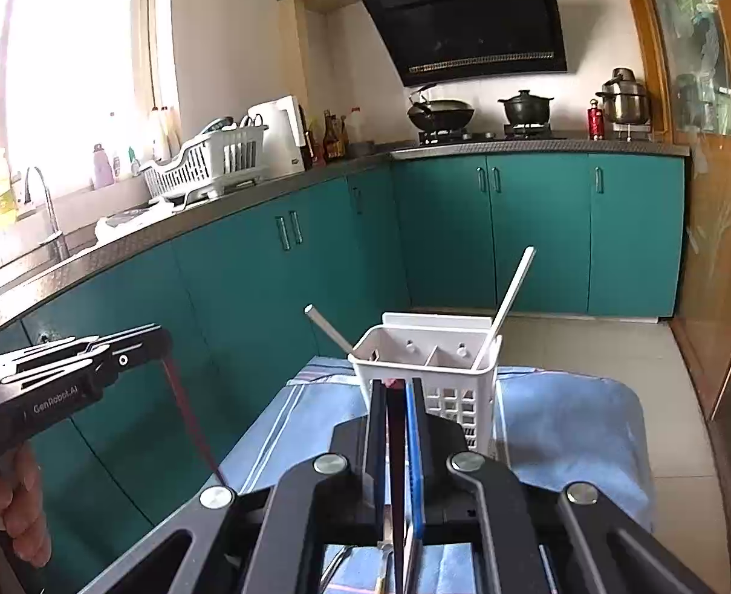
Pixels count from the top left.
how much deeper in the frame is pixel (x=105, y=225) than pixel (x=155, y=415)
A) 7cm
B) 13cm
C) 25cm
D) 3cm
B)

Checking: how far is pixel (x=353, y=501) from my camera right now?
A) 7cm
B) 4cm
A)

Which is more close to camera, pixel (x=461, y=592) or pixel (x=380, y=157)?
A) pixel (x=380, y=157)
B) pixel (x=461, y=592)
B)

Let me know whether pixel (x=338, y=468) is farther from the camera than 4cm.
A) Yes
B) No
A)

